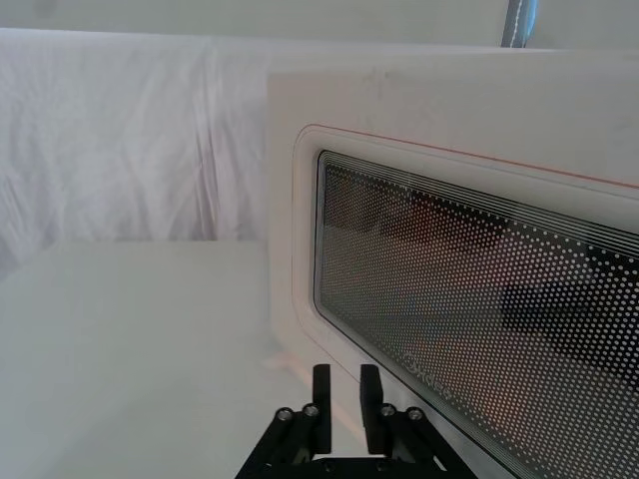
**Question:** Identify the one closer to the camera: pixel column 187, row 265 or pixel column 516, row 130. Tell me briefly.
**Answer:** pixel column 516, row 130

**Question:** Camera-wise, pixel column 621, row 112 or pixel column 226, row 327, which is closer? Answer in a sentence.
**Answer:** Pixel column 621, row 112 is nearer.

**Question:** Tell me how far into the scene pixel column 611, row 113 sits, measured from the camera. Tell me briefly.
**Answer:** 122 millimeters from the camera.

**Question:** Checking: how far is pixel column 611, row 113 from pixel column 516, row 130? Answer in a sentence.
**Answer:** They're about 29 millimeters apart.

